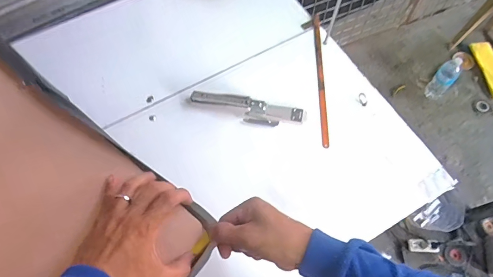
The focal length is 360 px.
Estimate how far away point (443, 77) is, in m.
1.526
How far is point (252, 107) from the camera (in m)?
0.637
